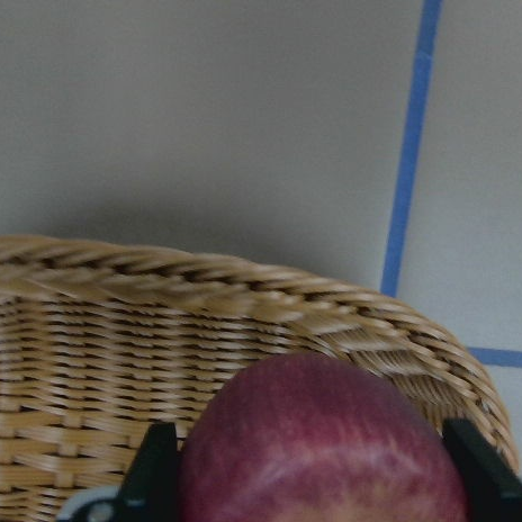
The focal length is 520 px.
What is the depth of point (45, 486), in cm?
26.0
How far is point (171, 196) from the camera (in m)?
0.262
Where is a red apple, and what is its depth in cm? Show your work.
Position in the image: (307, 438)
Opposite edges: (188, 437), (439, 437)
Apparent size = 439 - 188 = 251 px
Physical size ≈ 6.8 cm
Depth = focal length · physical size / apparent size = 520 · 6.8 / 251 = 14.1 cm
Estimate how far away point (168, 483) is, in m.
0.135
